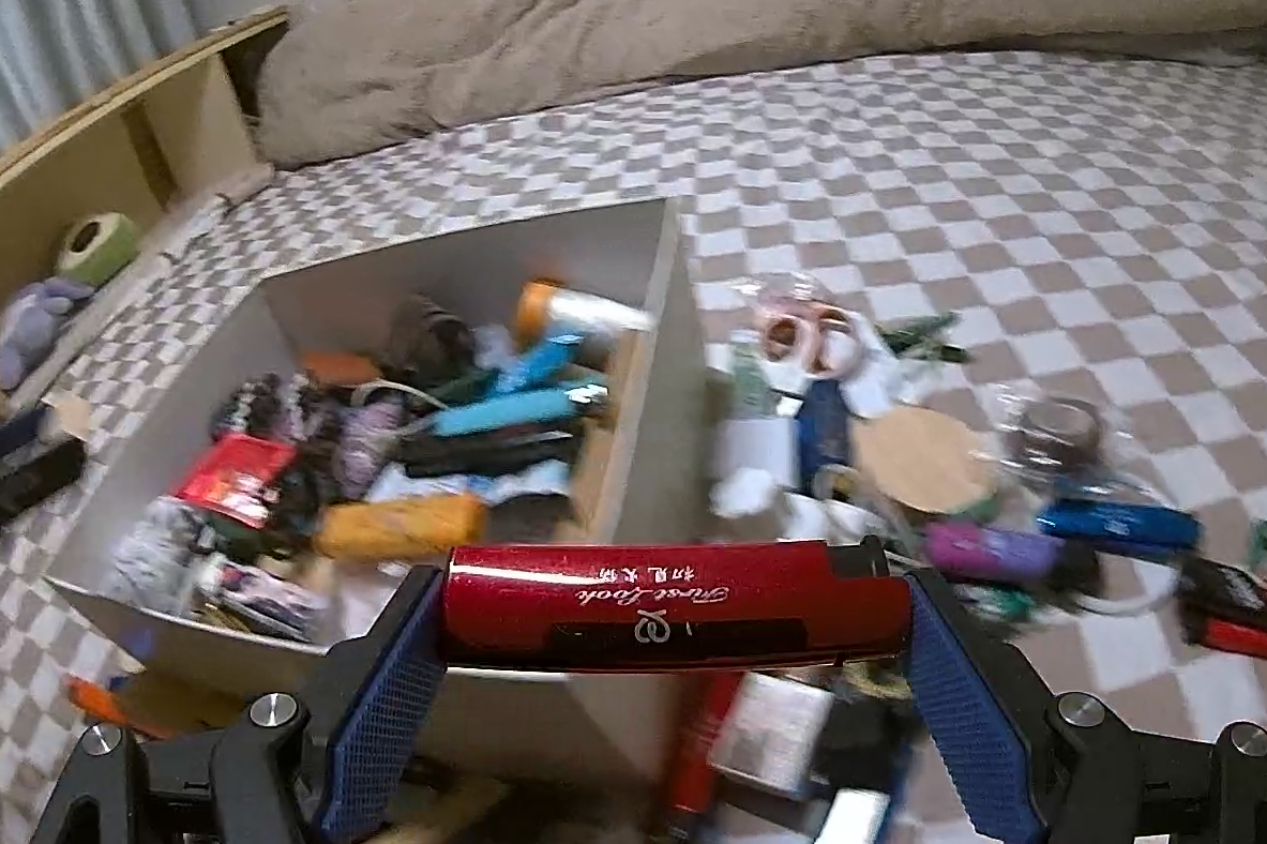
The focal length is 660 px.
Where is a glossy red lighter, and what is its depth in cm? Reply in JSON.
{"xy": [673, 607], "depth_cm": 10.2}
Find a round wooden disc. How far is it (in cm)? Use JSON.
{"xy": [924, 463], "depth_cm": 28.8}
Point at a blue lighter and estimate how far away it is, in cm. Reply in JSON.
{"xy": [1117, 524], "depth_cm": 24.7}
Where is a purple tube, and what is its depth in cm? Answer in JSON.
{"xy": [989, 551], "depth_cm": 24.1}
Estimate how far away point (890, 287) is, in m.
0.439
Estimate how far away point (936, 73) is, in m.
0.766
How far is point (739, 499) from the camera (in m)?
0.263
